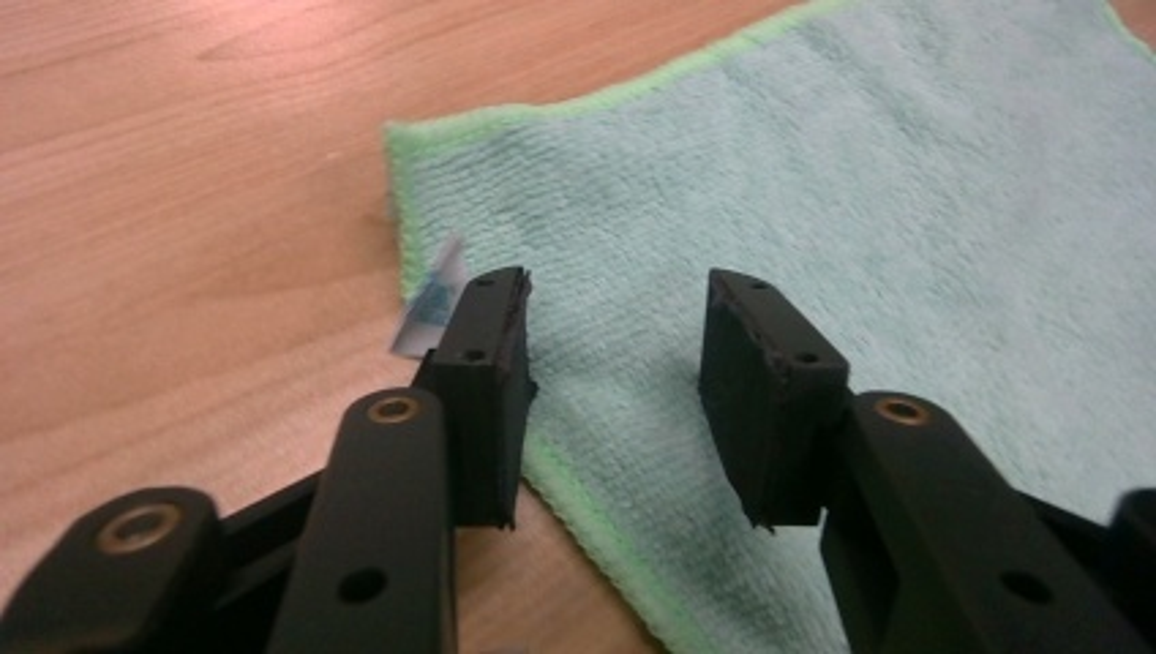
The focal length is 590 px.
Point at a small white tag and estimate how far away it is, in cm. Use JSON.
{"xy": [434, 301], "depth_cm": 11.0}
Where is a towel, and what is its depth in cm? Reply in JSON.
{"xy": [890, 156], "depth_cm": 15.5}
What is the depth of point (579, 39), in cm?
15.2
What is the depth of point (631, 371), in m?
0.12
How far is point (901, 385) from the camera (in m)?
0.12
